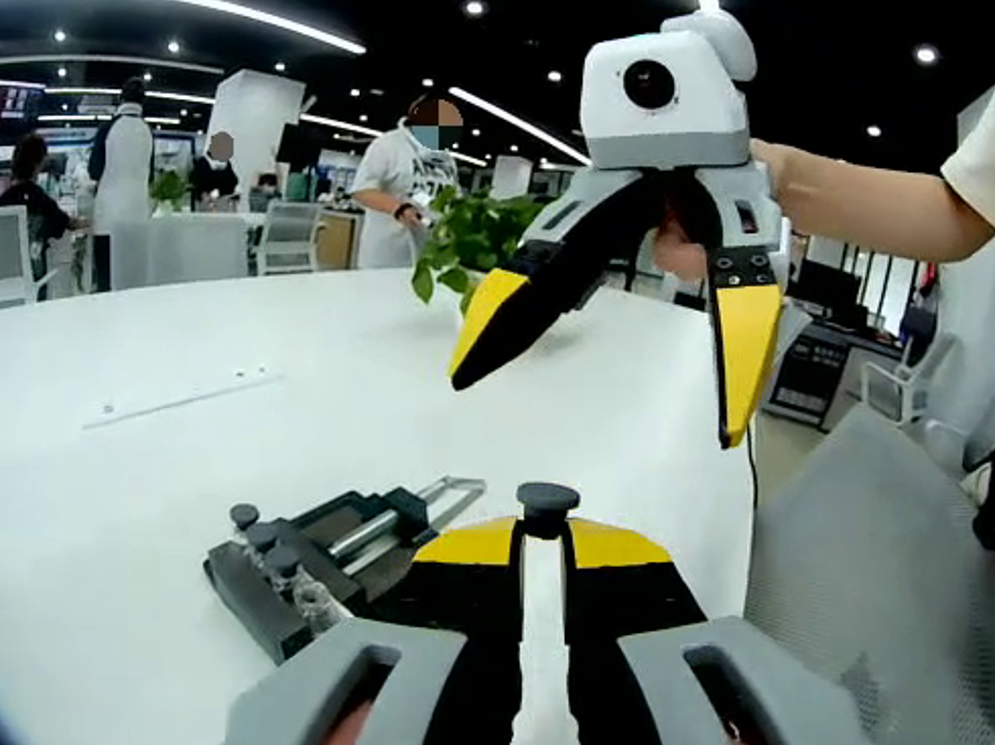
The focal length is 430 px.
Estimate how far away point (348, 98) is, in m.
4.580
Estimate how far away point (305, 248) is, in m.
2.552
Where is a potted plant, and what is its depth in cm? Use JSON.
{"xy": [480, 230], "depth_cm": 73.0}
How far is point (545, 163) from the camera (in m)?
5.210
